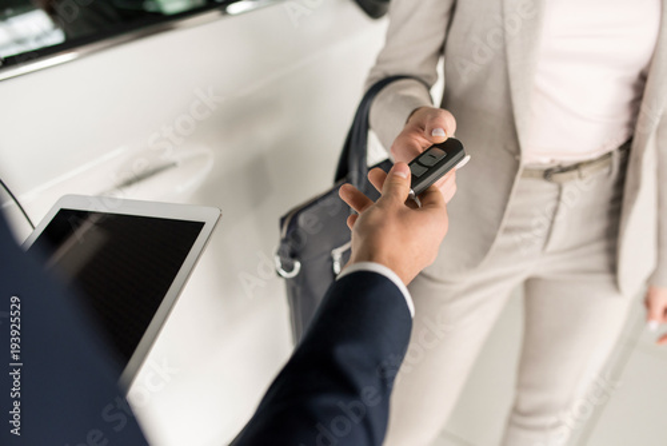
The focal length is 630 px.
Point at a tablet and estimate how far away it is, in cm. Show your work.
Location: (124, 263)
Endpoints: (80, 195), (163, 325)
Apparent span = sqrt((163 - 80)^2 + (325 - 195)^2) = 154 px
Physical span ≈ 15.4 cm
Depth = focal length * physical span / apparent span = 630 * 15.4 / 154 = 63.0 cm
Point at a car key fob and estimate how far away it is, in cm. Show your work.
Location: (434, 164)
Endpoints: (410, 187), (459, 142)
Apparent span = sqrt((459 - 410)^2 + (187 - 142)^2) = 67 px
Physical span ≈ 8.1 cm
Depth = focal length * physical span / apparent span = 630 * 8.1 / 67 = 76.2 cm
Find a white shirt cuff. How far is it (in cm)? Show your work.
Location: (383, 273)
Endpoints: (354, 263), (414, 305)
Apparent span = sqrt((414 - 354)^2 + (305 - 263)^2) = 73 px
Physical span ≈ 7.5 cm
Depth = focal length * physical span / apparent span = 630 * 7.5 / 73 = 64.7 cm
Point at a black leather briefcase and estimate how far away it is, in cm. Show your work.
Location: (326, 223)
Endpoints: (294, 338), (384, 79)
Apparent span = sqrt((384 - 294)^2 + (338 - 79)^2) = 274 px
Physical span ≈ 44.6 cm
Depth = focal length * physical span / apparent span = 630 * 44.6 / 274 = 102.5 cm
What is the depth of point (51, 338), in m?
0.44
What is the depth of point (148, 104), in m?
0.90
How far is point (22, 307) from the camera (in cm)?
43.2
